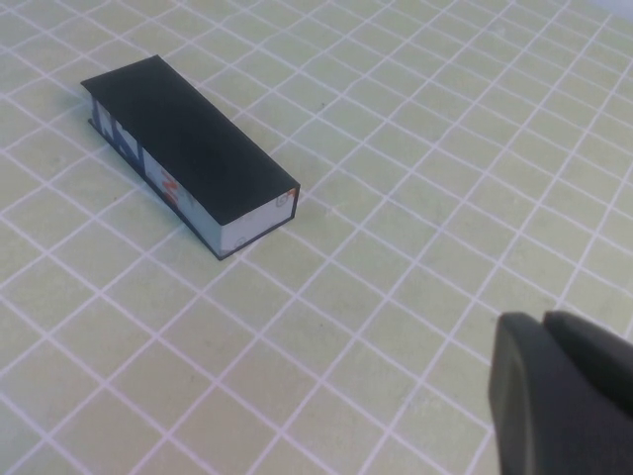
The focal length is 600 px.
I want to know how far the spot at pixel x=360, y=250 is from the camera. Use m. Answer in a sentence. The z-distance from the camera to the spot at pixel x=360, y=250 is 0.430m.
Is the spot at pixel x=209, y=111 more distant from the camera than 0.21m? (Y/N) Y
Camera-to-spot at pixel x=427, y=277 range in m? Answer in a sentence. The distance between the lens and the spot at pixel x=427, y=277 is 0.423m.
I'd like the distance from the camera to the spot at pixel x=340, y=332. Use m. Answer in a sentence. The z-distance from the camera to the spot at pixel x=340, y=332 is 0.387m.
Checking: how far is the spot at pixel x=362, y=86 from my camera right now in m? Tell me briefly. The spot at pixel x=362, y=86 sits 0.552m from the camera.
